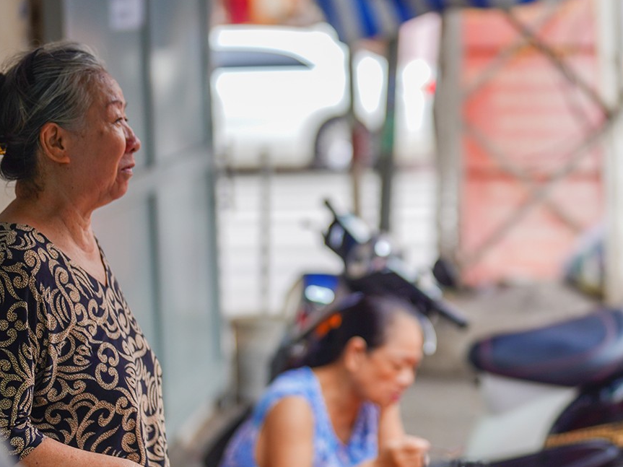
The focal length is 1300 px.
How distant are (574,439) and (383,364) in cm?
138

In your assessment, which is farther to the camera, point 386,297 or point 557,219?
point 557,219

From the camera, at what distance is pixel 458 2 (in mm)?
6988

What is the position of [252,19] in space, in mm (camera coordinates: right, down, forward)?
(-1277, -4692, 28935)

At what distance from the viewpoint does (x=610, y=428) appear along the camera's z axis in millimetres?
4673

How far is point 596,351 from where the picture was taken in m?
4.79

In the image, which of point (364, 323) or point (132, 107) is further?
point (132, 107)

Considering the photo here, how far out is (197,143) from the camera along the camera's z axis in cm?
695

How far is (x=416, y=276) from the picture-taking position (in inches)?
195

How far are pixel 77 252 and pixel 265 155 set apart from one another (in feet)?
18.6

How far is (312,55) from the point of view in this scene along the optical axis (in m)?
17.6

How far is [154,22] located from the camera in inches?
244

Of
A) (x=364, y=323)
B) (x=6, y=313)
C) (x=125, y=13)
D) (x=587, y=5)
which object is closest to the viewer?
(x=6, y=313)

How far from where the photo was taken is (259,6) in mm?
29865

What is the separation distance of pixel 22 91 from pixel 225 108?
15117mm

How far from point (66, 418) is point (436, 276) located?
484cm

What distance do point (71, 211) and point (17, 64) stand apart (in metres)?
0.30

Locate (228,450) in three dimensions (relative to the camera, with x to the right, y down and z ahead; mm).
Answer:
(-248, 654, 3922)

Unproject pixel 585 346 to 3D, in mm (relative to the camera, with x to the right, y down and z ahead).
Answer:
(1038, 429, 4831)

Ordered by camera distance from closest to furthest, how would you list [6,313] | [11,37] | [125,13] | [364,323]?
[6,313] → [364,323] → [11,37] → [125,13]

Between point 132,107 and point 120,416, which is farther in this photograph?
point 132,107

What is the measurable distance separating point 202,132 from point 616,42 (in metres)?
2.77

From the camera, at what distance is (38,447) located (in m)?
2.28
